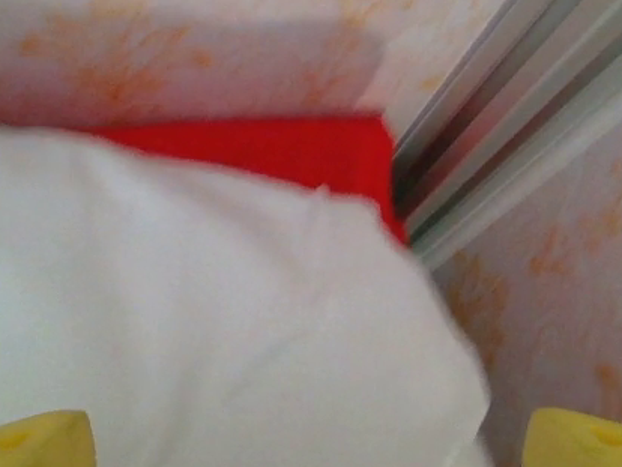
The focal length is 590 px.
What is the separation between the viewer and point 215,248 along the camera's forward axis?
0.17m

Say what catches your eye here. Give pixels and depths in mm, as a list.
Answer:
- red shirt (257, 147): 211 mm
- white shirt (122, 328): 147 mm

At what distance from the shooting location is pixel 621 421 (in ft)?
0.60

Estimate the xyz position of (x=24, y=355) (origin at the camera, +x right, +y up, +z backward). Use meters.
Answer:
(-0.066, -0.028, -0.136)

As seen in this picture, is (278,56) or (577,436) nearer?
(577,436)

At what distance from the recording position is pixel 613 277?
185 millimetres

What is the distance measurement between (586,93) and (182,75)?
132 millimetres

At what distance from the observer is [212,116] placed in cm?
22.0

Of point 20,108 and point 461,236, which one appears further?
point 461,236

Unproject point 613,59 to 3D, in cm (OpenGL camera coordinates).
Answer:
(8.8, 5.1, -16.9)

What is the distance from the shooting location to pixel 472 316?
25.6 centimetres

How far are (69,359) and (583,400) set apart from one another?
160 millimetres

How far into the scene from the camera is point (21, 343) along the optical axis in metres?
0.14

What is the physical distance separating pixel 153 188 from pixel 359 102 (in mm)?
96

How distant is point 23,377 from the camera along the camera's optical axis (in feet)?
0.44

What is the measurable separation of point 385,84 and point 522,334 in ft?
0.36

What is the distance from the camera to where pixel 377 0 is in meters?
0.18

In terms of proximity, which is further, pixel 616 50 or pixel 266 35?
pixel 266 35
